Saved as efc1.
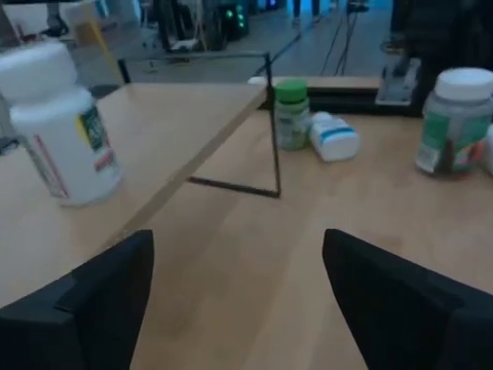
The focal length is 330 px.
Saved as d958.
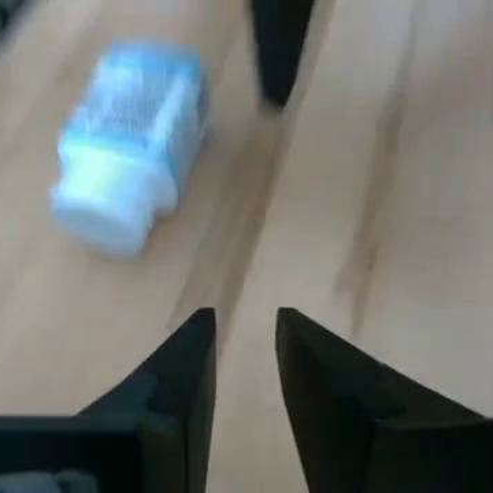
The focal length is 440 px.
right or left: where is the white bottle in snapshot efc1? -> Left
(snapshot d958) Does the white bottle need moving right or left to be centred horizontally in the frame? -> Right
